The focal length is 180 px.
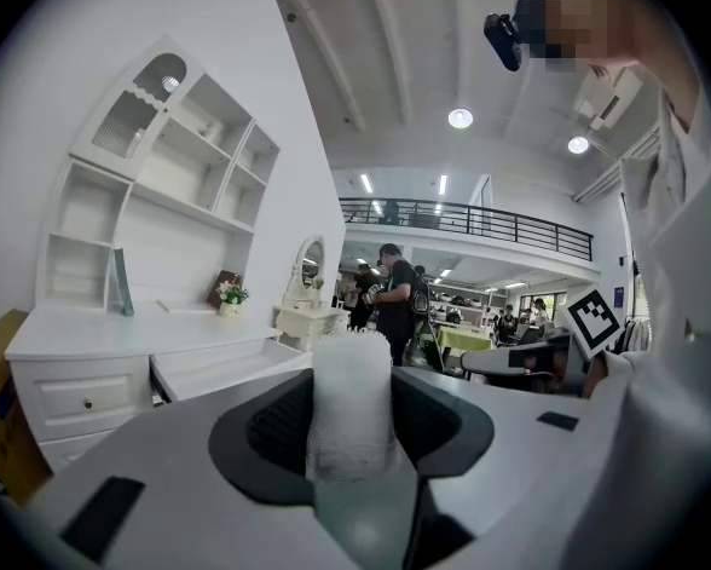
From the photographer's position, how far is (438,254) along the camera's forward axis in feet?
14.19

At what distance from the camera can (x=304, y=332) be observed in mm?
1505

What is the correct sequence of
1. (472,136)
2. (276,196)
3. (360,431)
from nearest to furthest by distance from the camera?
(360,431), (276,196), (472,136)

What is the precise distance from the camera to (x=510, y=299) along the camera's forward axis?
4.85 metres

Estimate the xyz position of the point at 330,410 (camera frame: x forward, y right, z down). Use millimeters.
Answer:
(87, -13, 68)

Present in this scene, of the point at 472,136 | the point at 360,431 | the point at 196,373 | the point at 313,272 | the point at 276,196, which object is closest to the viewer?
the point at 360,431

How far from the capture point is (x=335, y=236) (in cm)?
259.0

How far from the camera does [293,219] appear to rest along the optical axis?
1.63 meters

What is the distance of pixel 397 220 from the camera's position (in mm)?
4537

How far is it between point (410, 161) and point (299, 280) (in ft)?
15.23

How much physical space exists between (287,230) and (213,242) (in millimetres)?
727

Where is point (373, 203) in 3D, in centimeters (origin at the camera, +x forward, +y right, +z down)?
(485.9, 49.9, -228.2)

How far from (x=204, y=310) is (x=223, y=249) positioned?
1.447 ft

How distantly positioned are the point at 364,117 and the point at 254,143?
504.2 centimetres

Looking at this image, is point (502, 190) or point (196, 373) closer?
point (196, 373)

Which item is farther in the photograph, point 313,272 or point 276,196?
point 313,272

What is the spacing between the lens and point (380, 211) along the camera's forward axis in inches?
188.54

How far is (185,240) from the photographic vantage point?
0.78m

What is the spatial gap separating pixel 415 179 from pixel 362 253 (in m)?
2.70

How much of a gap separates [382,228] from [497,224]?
287.2 cm

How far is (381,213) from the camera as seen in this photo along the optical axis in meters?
4.74

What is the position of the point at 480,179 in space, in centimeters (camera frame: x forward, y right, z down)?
(420.2, 359.6, -298.7)

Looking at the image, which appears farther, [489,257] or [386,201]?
[386,201]
